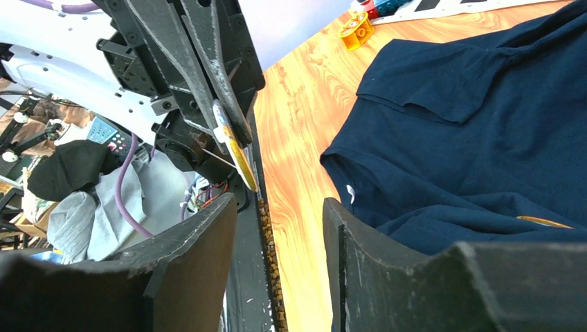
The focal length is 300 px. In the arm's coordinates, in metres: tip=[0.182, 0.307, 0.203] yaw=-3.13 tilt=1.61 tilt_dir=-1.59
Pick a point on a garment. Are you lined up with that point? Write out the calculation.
Garment: pixel (455, 155)
Where the gripper would land, going straight down: (278, 200)
Offset right in the picture ≈ 0.097 m
Offset up in the picture ≈ 0.125 m
Picture right, in the arm's axes = (cos(yaw), sin(yaw)) = (cos(-3.13), sin(-3.13)) = (-1.000, -0.012)
Picture up, in the arm's axes = (-sin(yaw), cos(yaw)) = (0.012, -1.000)
Move = offset right × picture right + offset up × picture up = 0.097 × (-1.000, -0.012) + 0.125 × (0.012, -1.000) = (-0.096, -0.126) m
New position = tip + move = (0.182, 0.307) + (-0.096, -0.126) = (0.086, 0.181) m
Length of the move = √((-0.096)² + (-0.126)²) = 0.158 m
Lined up (within 0.02 m)? 0.158 ≥ 0.02, so no
